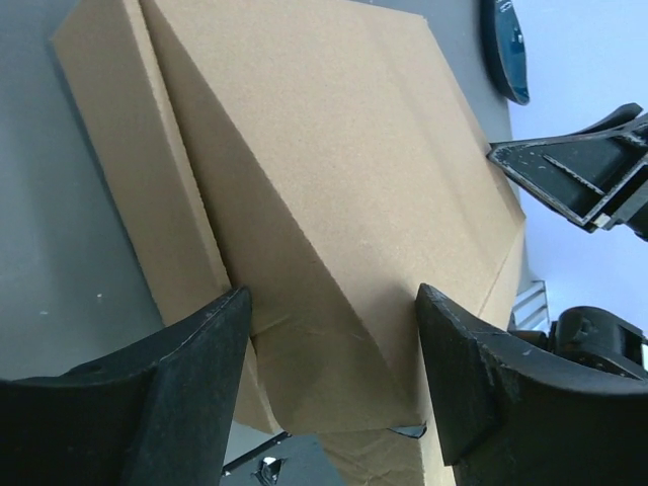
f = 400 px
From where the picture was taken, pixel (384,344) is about 12.7 centimetres away.
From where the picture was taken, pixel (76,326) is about 16.8 centimetres away.
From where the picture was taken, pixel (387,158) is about 17.9 centimetres away.
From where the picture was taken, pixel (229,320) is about 12.0 centimetres away.
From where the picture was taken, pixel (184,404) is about 8.6 centimetres away.
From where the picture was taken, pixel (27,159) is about 16.0 centimetres away.
